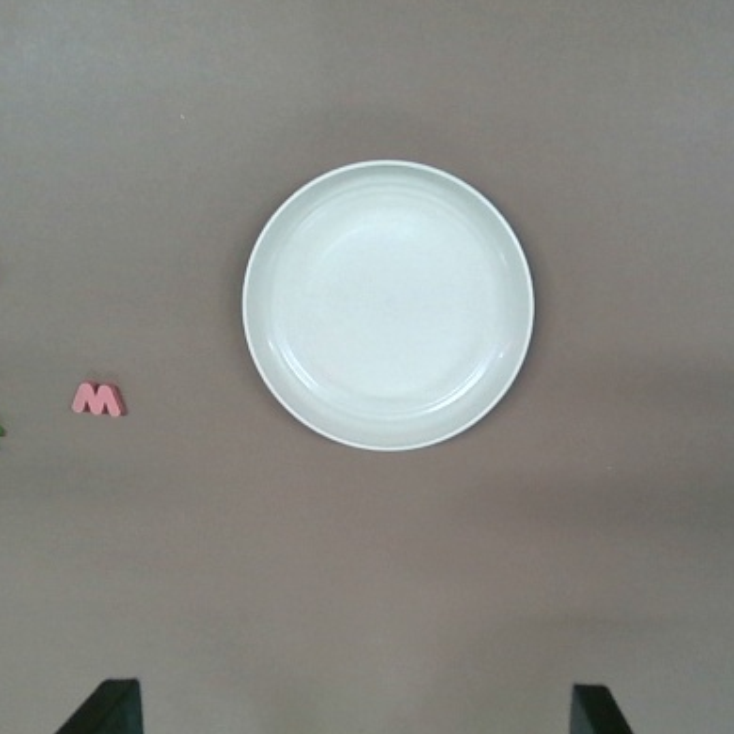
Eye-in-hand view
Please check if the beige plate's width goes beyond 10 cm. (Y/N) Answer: Y
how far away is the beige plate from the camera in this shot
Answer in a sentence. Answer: The estimated depth of the beige plate from the camera is 51.5 cm.
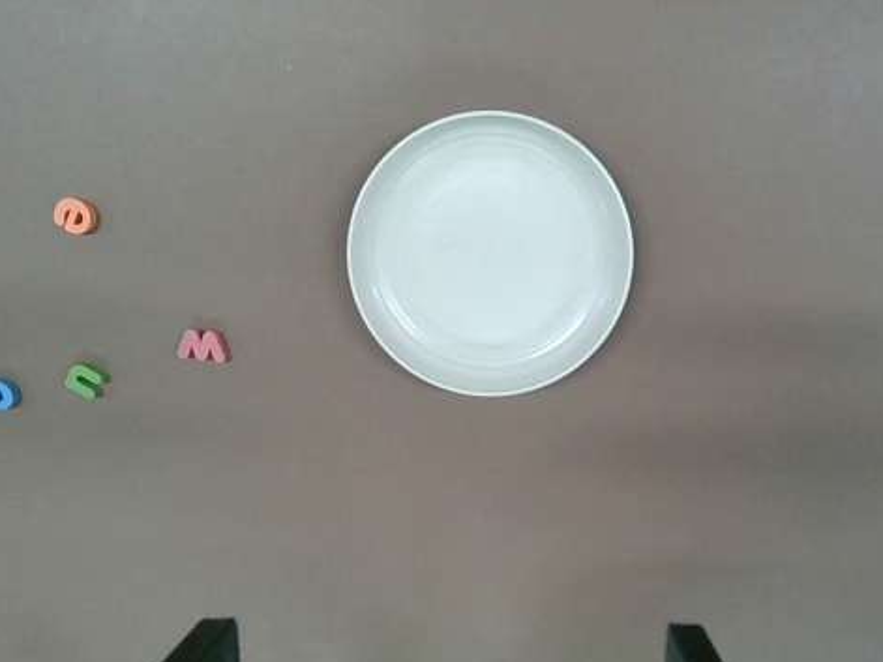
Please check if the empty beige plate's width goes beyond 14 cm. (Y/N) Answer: Y
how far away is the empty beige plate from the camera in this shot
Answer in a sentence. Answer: The estimated depth of the empty beige plate from the camera is 52.2 cm.
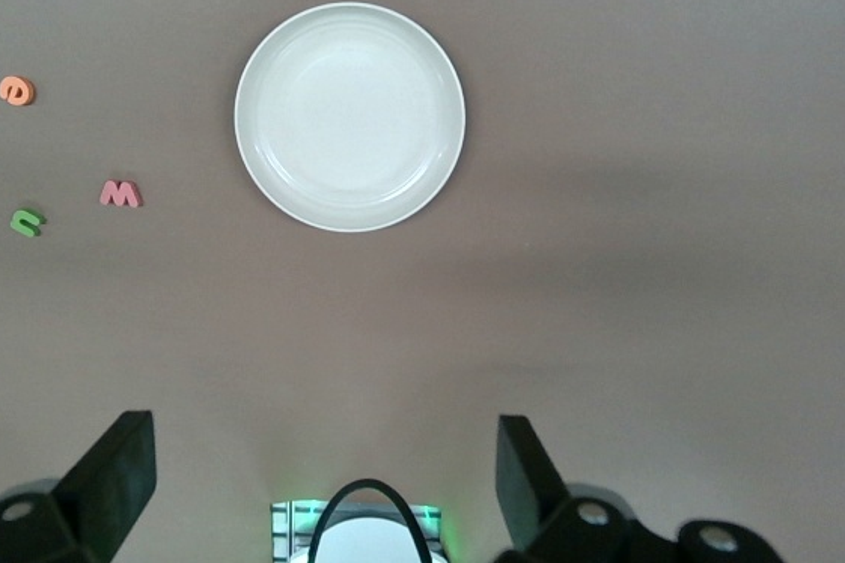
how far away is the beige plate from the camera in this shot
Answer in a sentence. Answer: The estimated depth of the beige plate from the camera is 52.1 cm.
